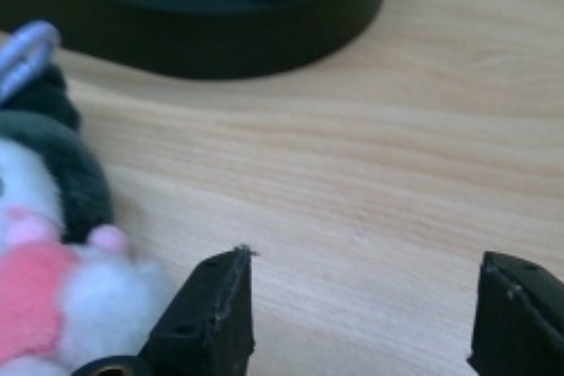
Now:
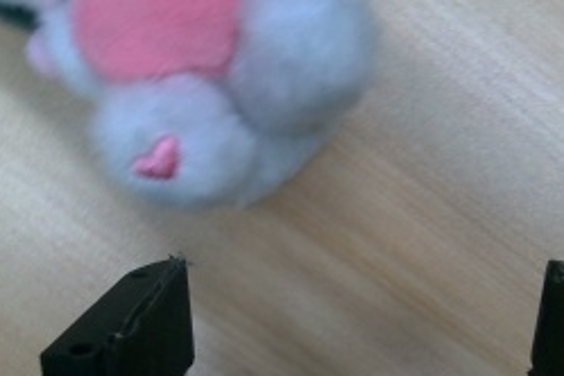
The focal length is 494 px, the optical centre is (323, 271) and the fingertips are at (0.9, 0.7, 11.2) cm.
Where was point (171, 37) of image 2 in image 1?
[4, 331]
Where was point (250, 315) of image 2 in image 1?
out of view
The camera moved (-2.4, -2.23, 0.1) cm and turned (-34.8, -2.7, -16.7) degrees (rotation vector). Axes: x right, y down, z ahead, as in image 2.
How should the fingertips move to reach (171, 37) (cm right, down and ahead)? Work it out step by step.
Same point in image 1: (4, 331)
Lens distortion: small
Without the rotation = (4, 331) rotated by (34.8, 2.7, 16.7) degrees = (25, -97)
Parallax in x = 25 − 171 = -146 px
Pixels from centre = 25 − 323 = -298 px
Depth = (focal length × move right − pixels from centre × move ahead) / parallax = (494 × (-2.4) − (-298) × 0.1) / (-146) = (-1185.6 − (-29.8)) / (-146) = -1155.8 / (-146) = 7.9 cm
Right of the camera = (x − centre x) × depth / focal length = (171 − 323) × 7.9 / 494 = -2.4 cm
Down from the camera = (y − centre y) × depth / focal length = (37 − 271) × 7.9 / 494 = -3.7 cm
From the fingertips = (right, down, depth) − fingertips = (-2.4, -3.7, 7.9) − (0.9, 0.7, 11.2) = (-3.3, -4.4, -3.3) cm
Between the fingers? no
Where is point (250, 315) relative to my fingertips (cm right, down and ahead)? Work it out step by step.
Same point in image 1: out of view, so can't triangulate
Depth ≈ 12.8 cm
Right of the camera = (x − centre x) × depth / focal length = (250 − 323) × 12.8 / 494 = -1.9 cm
Down from the camera = (y − centre y) × depth / focal length = (315 − 271) × 12.8 / 494 = 1.1 cm
From the fingertips = (right, down, depth) − fingertips = (-1.9, 1.1, 12.8) − (0.9, 0.7, 11.2) = (-2.8, 0.4, 1.6) cm
Between the fingers? maybe
